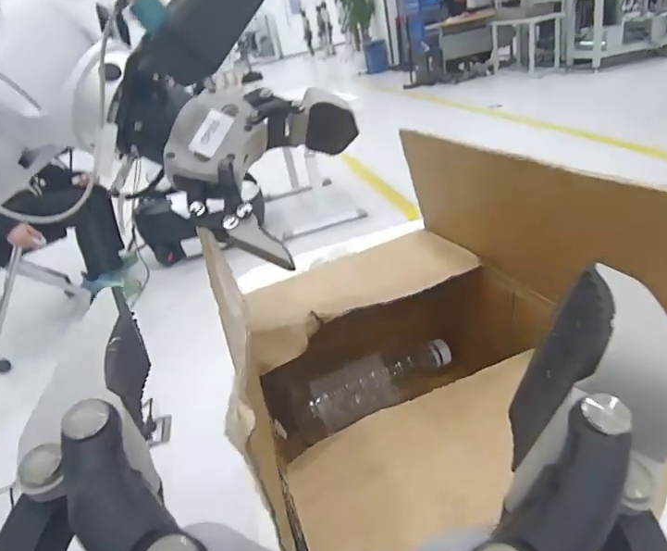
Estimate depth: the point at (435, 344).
494 mm
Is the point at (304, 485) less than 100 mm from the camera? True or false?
False
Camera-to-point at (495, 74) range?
5106 mm
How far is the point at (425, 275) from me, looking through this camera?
404 mm
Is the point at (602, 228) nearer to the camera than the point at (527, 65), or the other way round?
The point at (602, 228)
